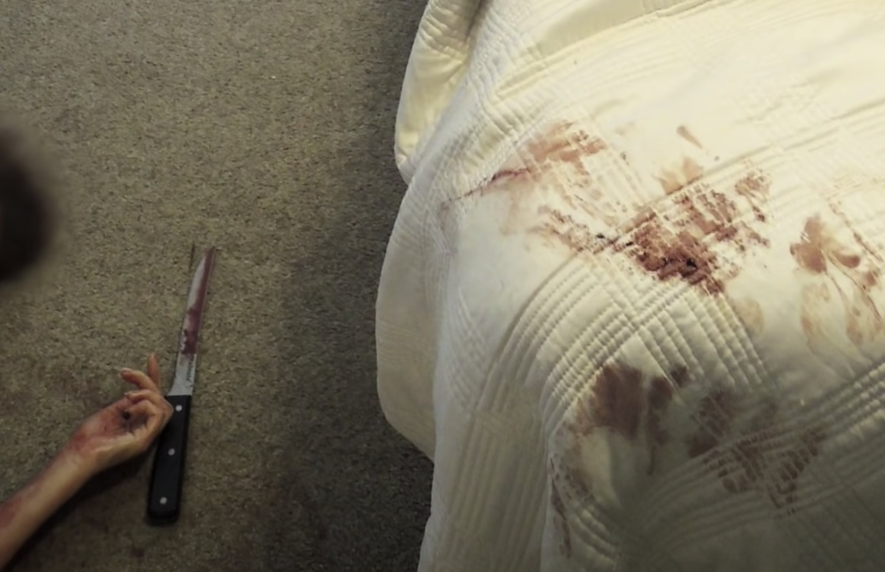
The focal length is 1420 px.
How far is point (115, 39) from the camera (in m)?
1.654
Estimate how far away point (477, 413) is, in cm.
94.8
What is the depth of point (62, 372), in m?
1.395
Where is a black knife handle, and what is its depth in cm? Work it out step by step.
Pixel: (169, 465)
Opposite edges: (159, 524), (181, 395)
Size in the image = sqrt((181 - 159)**2 + (524 - 395)**2) = 131 px
True size ~ 12.3 cm
Depth = focal length * true size / size in the image = 1420 * 12.3 / 131 = 133.3 cm
